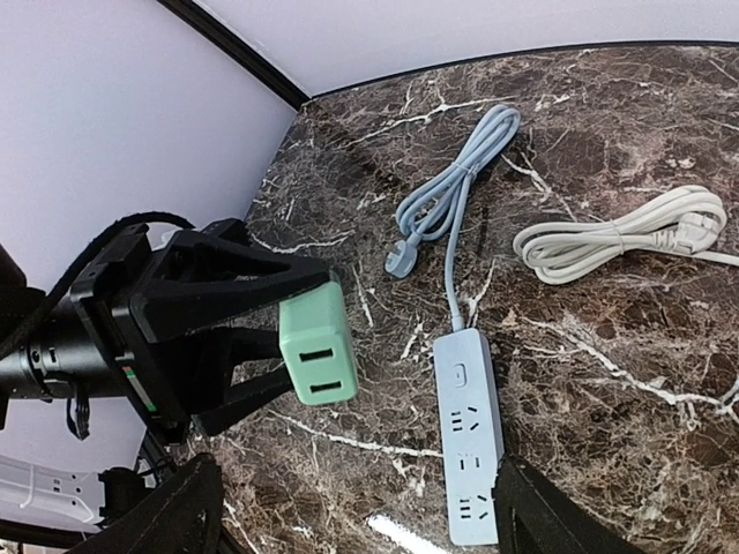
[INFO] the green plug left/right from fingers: left 0.016 m
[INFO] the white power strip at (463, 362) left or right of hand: right
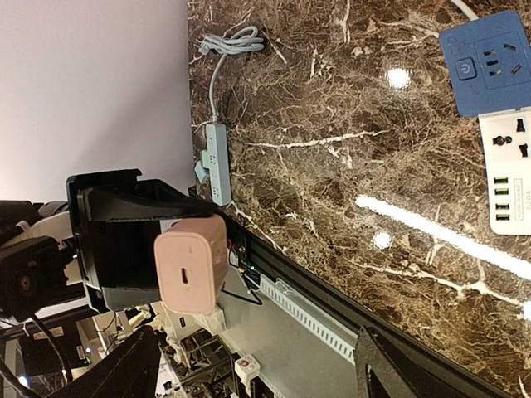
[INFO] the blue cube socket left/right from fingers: right 0.135 m
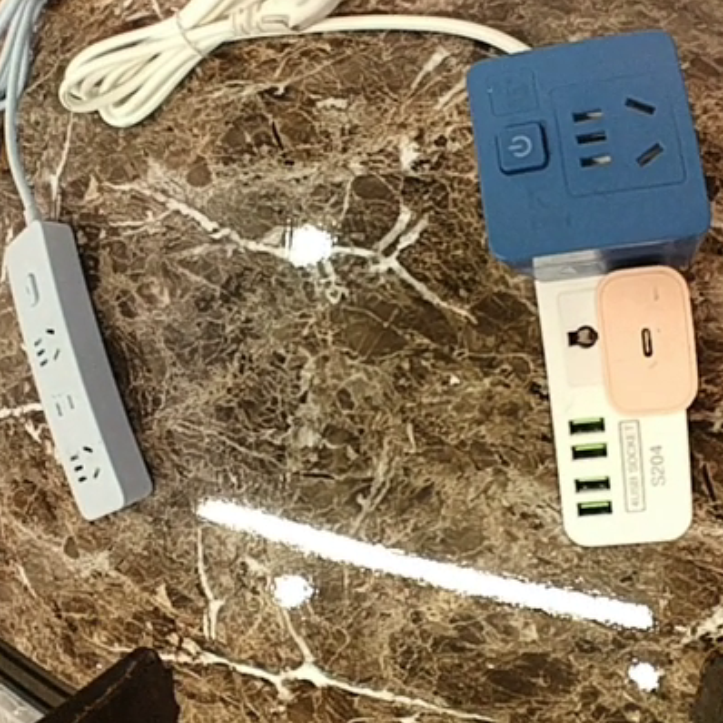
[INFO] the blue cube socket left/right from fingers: right 0.038 m
